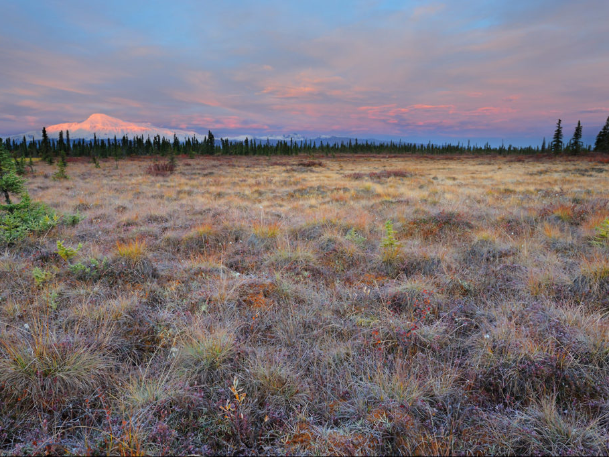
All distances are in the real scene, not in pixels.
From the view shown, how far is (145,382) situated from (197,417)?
61 cm

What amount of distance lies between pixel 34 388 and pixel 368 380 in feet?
9.60

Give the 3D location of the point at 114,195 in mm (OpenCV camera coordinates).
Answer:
(-9047, -1575, 14441)

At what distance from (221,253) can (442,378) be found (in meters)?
4.65

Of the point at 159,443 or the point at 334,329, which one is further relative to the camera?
the point at 334,329

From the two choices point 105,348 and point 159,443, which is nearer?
point 159,443

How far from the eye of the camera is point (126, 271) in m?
5.27

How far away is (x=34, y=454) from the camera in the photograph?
6.90ft

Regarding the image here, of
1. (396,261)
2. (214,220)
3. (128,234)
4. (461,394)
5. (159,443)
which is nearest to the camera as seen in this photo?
(159,443)

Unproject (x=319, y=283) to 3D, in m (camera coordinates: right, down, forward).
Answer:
(0.23, 0.89, 4.92)

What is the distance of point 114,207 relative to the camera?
36.4 ft

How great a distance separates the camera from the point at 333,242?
269 inches

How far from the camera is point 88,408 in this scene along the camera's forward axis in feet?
7.84

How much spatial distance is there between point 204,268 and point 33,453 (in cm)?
341

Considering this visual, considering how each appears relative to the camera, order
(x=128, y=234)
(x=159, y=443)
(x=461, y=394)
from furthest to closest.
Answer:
(x=128, y=234)
(x=461, y=394)
(x=159, y=443)

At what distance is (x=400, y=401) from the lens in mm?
2519

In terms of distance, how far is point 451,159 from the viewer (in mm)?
63466

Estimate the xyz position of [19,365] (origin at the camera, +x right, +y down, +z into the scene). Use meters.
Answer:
(-2.60, 1.25, 2.77)

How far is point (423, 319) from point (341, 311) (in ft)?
3.30

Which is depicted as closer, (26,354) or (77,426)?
(77,426)

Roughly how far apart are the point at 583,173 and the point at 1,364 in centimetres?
3084

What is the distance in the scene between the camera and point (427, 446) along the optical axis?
7.16 ft

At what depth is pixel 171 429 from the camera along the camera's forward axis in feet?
7.66
